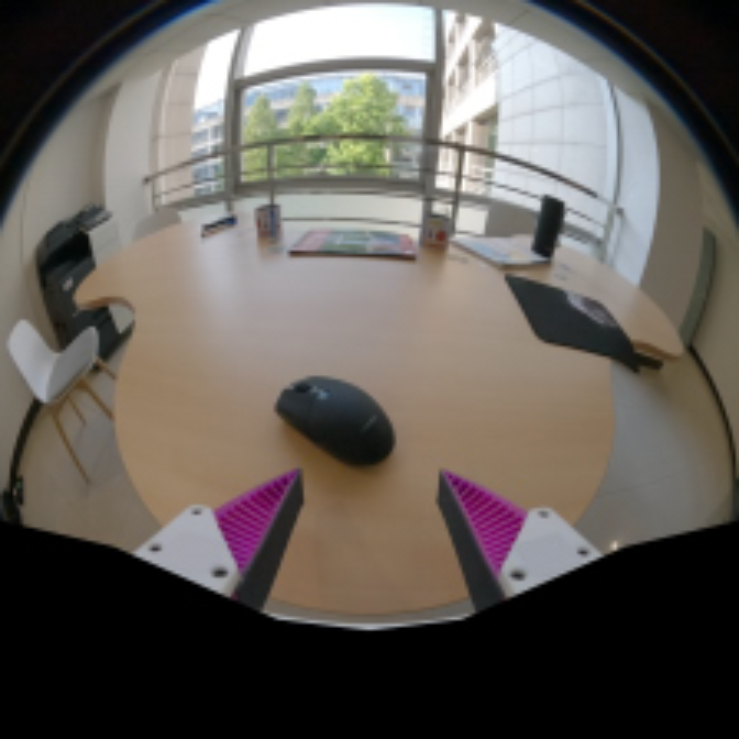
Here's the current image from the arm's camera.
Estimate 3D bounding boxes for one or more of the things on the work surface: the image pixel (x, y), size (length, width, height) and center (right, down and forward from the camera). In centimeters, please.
1. black computer mouse: [338, 417]; [10.1, 5.2, 3.6]; [-2.9, 4.3, 23.6] cm

